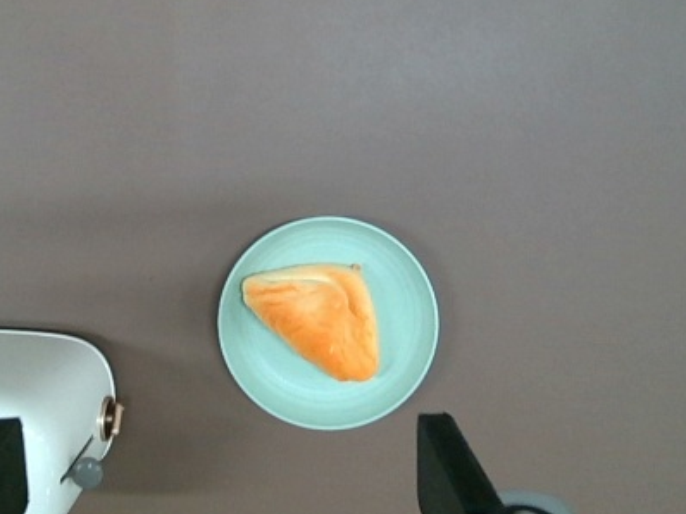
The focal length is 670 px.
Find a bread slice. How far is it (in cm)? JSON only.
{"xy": [318, 306], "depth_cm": 58.2}
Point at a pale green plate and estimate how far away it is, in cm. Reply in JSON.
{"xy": [268, 369], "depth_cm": 62.6}
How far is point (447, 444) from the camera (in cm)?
12.2
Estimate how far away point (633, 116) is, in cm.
59.2
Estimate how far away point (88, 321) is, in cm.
63.9
